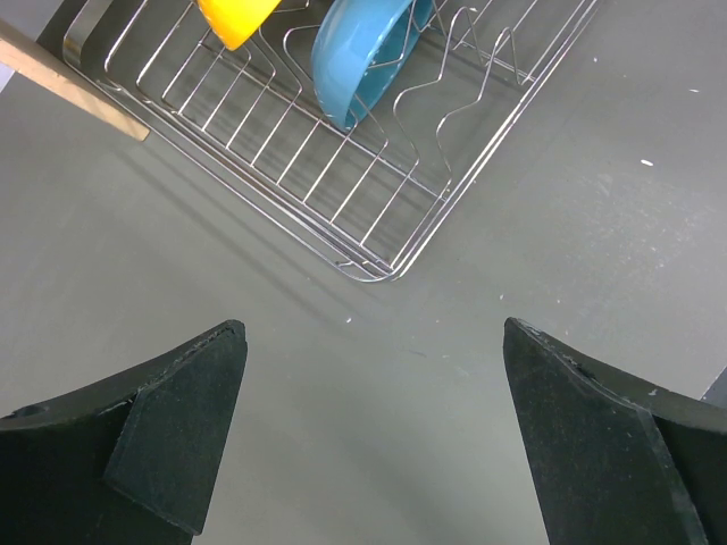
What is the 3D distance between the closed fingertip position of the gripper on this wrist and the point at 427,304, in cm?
20.0

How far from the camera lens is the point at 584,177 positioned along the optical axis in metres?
0.328

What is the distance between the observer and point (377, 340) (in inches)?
13.77

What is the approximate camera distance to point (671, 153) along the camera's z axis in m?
0.316

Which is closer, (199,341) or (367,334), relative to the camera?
(199,341)

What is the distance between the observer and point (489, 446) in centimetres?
32.1

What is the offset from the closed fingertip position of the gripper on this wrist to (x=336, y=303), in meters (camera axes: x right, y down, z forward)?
(-0.027, 0.006, 0.212)

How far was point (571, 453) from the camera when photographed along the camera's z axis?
0.097 meters

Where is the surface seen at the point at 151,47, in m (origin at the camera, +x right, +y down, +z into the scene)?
(-0.220, -0.229, 0.444)

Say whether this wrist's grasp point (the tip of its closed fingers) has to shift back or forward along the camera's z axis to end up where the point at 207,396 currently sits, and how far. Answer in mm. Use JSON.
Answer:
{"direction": "back", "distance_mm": 33}

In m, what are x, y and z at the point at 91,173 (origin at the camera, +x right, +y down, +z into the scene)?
(-0.279, -0.100, 0.441)

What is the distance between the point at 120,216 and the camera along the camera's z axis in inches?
16.74

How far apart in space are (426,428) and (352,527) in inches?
3.74

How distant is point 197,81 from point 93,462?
1.411 feet

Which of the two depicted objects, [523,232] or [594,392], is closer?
[594,392]

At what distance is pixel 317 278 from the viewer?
36.8 centimetres

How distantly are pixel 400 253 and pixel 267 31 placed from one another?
248 mm

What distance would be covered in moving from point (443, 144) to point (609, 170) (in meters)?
0.125

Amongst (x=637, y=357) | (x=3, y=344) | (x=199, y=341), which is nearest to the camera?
(x=199, y=341)

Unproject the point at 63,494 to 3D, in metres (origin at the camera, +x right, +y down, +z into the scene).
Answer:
(-0.045, 0.033, 0.065)

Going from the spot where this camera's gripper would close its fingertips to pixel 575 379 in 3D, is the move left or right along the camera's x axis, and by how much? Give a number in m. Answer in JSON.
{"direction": "right", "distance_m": 0.043}

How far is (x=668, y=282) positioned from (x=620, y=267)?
32mm

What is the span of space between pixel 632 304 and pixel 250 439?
310 millimetres

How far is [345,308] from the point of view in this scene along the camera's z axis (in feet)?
1.178

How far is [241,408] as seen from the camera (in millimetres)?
370

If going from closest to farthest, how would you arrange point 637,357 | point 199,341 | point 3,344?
1. point 199,341
2. point 637,357
3. point 3,344
